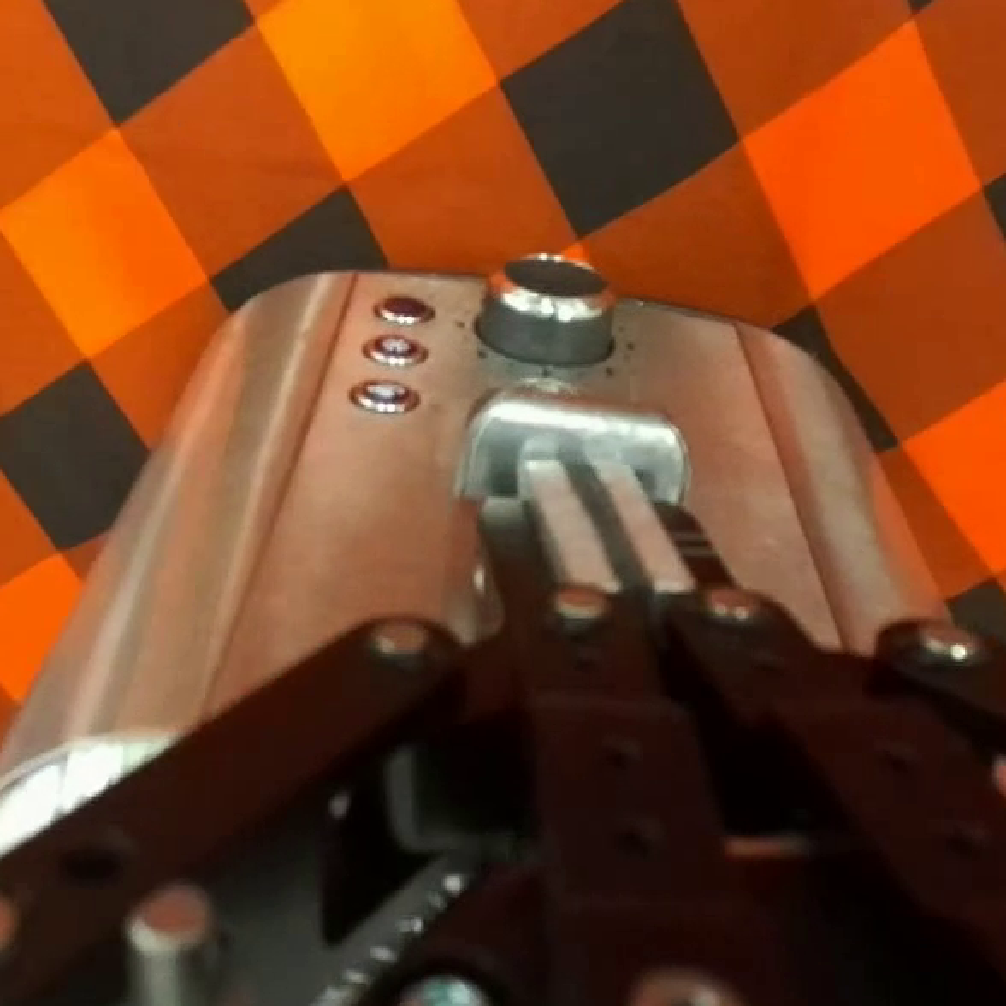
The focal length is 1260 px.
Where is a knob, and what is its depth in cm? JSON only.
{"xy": [546, 310], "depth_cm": 21.8}
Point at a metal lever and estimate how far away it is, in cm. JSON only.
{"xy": [574, 425], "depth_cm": 17.6}
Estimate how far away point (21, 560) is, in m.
0.34
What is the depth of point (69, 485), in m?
0.33
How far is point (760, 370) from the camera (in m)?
0.23
